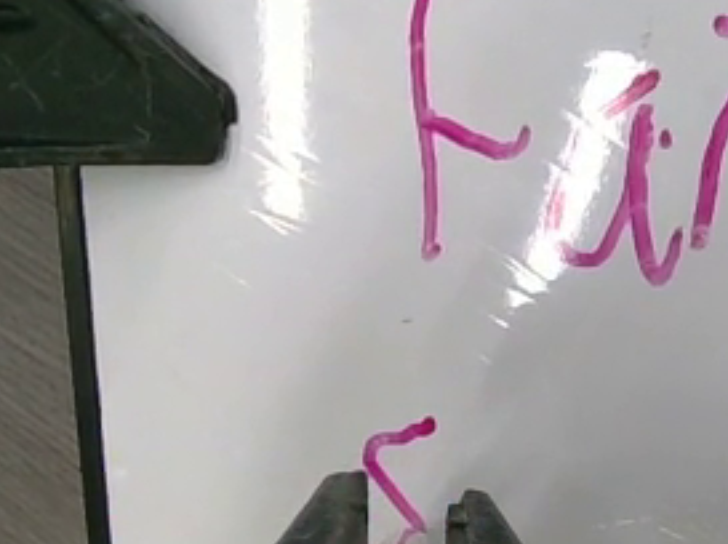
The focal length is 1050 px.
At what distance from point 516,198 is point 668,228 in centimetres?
2.4

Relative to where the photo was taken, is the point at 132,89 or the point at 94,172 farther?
the point at 94,172

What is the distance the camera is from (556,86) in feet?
0.52

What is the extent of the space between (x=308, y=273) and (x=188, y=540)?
6.7cm

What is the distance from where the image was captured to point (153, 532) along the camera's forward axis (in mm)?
218

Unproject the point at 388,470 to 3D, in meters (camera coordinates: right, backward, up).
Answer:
(0.004, -0.189, -0.036)

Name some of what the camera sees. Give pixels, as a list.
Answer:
- small hooked stroke [374, 460]

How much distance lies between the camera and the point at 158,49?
0.18 m

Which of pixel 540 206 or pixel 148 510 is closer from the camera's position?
pixel 540 206

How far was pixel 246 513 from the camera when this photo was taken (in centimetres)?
20.6

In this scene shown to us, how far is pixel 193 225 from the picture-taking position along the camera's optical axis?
19.5 centimetres

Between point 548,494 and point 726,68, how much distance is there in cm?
7.5

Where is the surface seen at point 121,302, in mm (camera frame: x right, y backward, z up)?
(-47, -206, -6)

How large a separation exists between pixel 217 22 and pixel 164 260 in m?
0.04

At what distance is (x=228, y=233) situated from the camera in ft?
0.63

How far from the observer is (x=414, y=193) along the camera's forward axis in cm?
17.4

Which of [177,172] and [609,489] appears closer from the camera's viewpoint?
[609,489]

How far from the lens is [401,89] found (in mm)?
171
